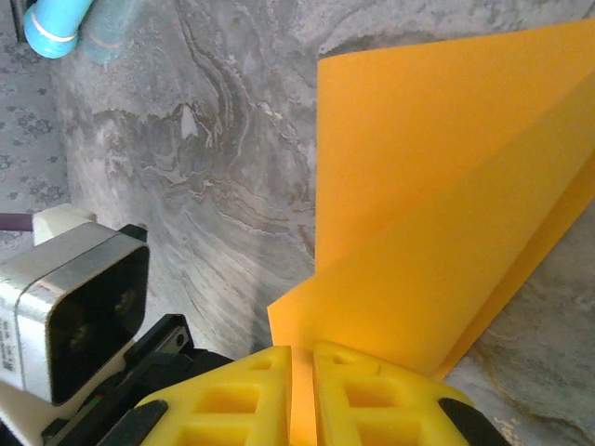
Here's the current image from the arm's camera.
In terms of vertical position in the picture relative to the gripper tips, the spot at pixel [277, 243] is further up.
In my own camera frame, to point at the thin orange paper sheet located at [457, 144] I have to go up.
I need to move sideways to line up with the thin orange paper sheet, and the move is 35 millimeters to the right.
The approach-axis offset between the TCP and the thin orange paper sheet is 12 millimeters.
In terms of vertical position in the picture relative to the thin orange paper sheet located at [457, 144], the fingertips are further down.
